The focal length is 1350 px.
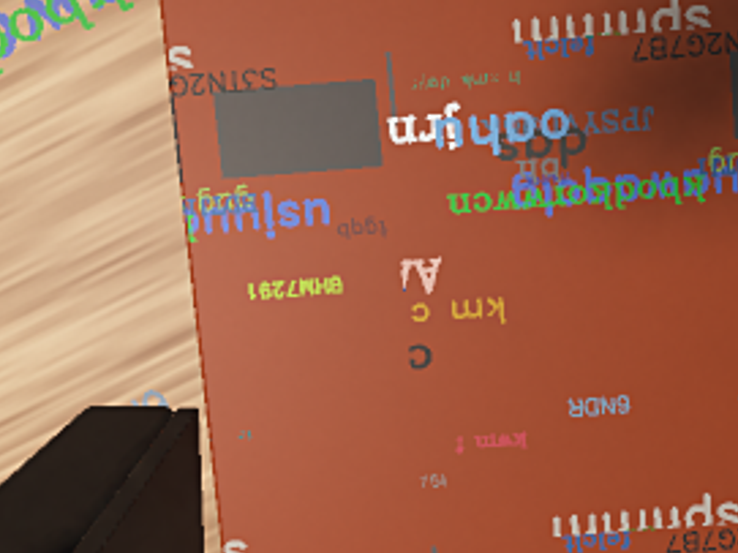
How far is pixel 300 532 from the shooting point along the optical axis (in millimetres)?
246

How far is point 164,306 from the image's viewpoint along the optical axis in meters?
0.313

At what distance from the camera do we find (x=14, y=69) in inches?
11.98

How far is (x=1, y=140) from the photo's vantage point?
308 mm

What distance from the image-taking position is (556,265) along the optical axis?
230 mm

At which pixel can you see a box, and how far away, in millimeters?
(616, 194), 226 millimeters

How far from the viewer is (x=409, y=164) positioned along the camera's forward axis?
22.9cm

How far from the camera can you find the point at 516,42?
222 millimetres
